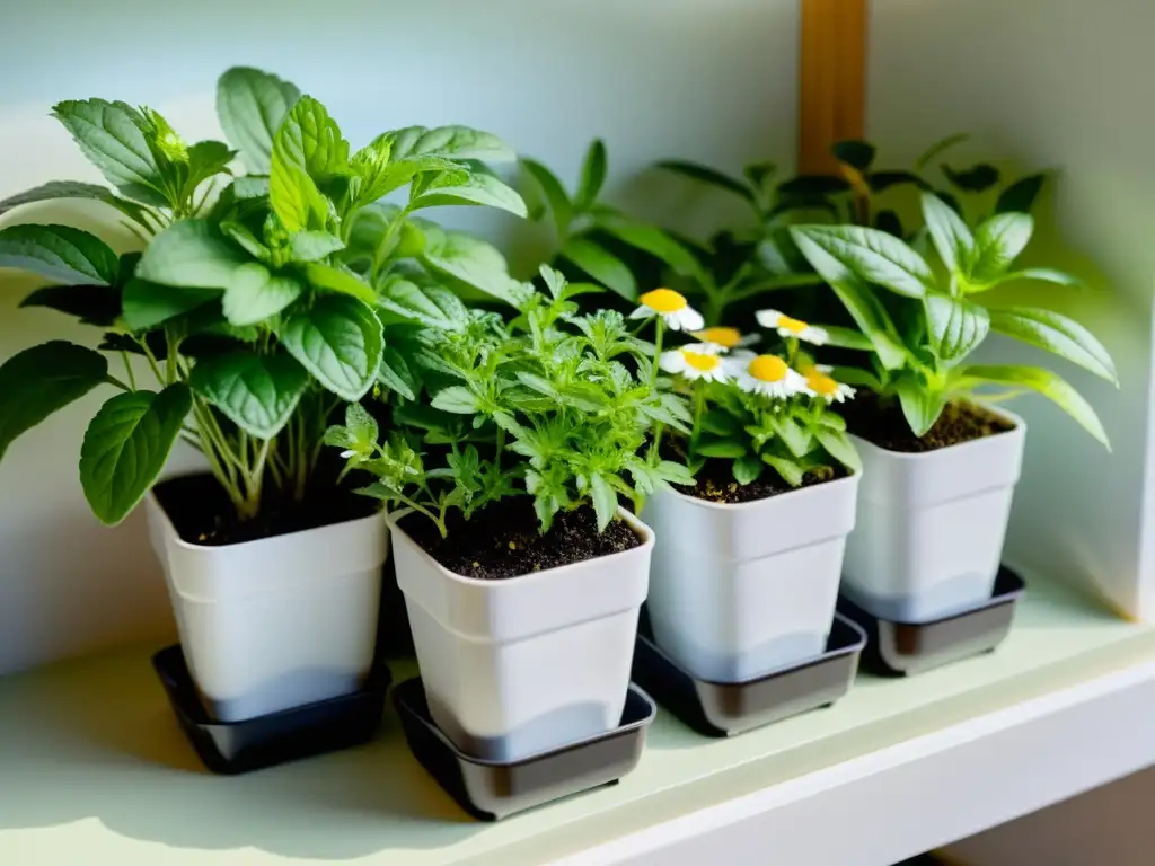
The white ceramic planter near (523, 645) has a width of 0.087 m.
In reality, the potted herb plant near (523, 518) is 0.117 m wide.
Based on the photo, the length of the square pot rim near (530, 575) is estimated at 0.107 m.
